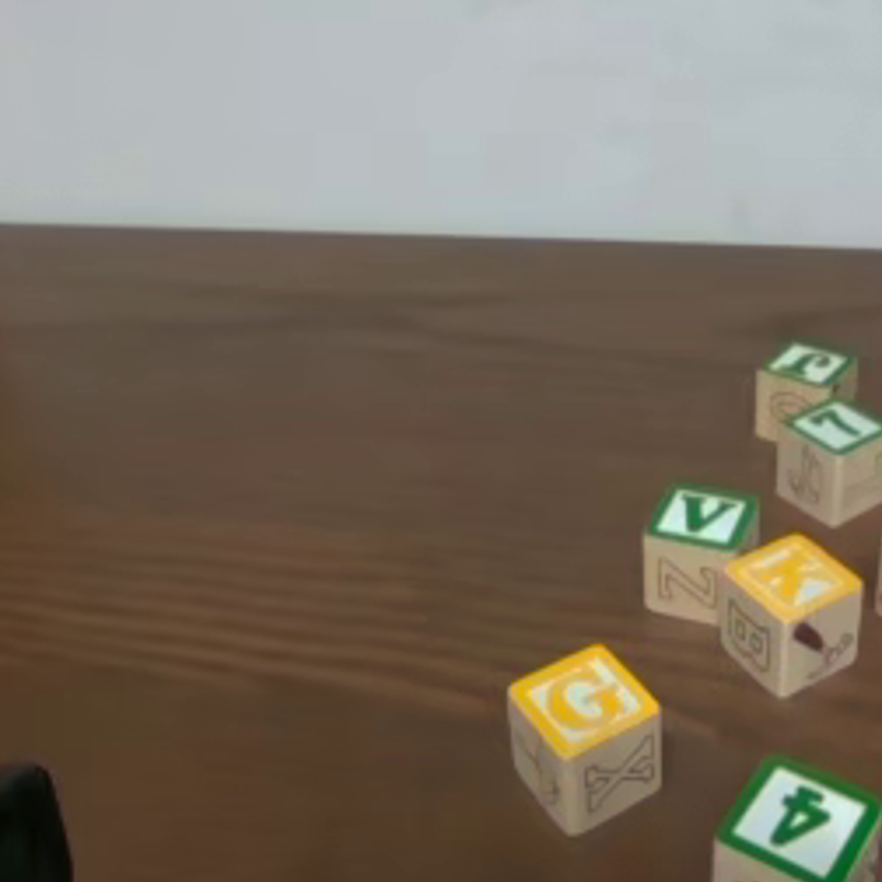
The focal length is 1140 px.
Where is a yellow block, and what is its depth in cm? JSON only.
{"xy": [582, 701], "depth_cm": 28.9}
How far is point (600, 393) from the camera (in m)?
0.484
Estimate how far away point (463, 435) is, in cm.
46.0
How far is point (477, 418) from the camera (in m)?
0.471
